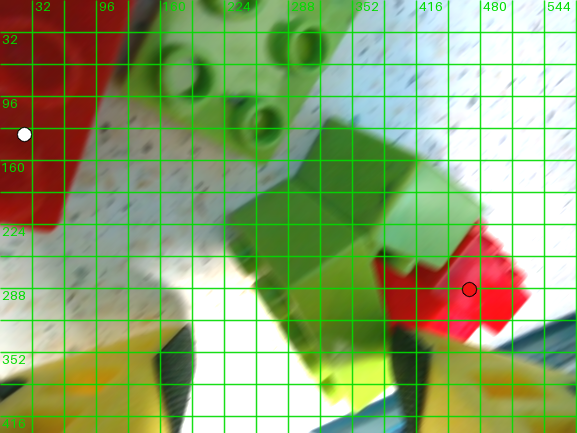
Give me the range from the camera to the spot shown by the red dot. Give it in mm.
101mm
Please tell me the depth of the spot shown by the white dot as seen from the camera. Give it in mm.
45mm
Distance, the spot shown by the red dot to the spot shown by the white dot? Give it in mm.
108mm
